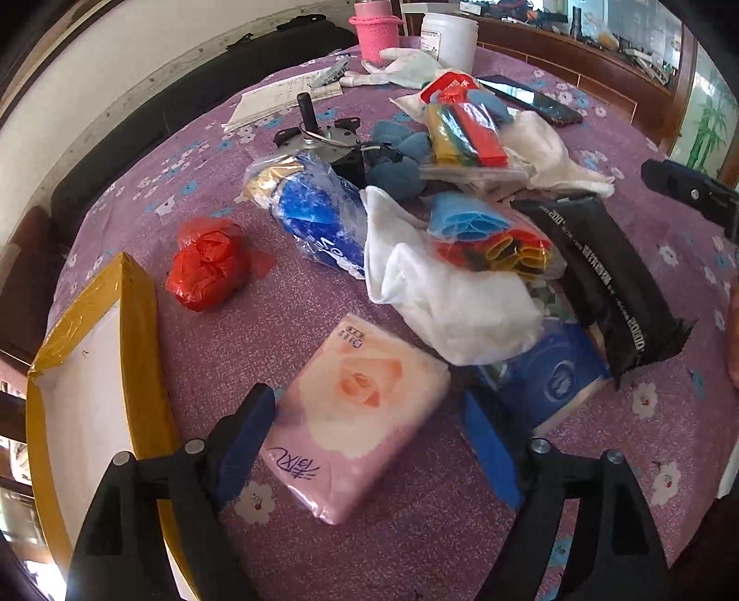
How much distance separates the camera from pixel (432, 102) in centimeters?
20
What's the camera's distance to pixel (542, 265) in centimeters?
9
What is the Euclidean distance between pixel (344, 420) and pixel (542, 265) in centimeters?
10
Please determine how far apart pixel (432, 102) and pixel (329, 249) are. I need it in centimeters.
19
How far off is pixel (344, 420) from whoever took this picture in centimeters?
10
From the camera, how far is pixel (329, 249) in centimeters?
14
